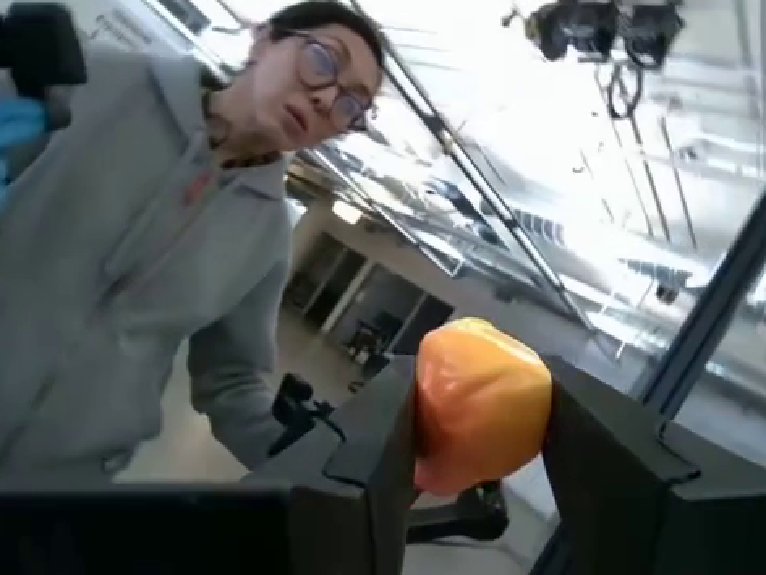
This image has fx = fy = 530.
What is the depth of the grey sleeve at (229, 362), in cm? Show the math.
Real size ≈ 9.9 cm
Edges: (188, 362), (274, 364)
Size in the image = √((274 − 188)² + (364 − 362)²) = 86 px
Depth = focal length × real size / size in the image = 530 × 9.9 / 86 = 61.0 cm
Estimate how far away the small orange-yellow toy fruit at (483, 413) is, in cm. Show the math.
Real size ≈ 2.8 cm
Edges: (482, 480), (485, 322)
Size in the image = √((485 − 482)² + (480 − 322)²) = 158 px
Depth = focal length × real size / size in the image = 530 × 2.8 / 158 = 9.4 cm
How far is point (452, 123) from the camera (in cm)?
382.7
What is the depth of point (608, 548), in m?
0.07
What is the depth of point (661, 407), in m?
0.55
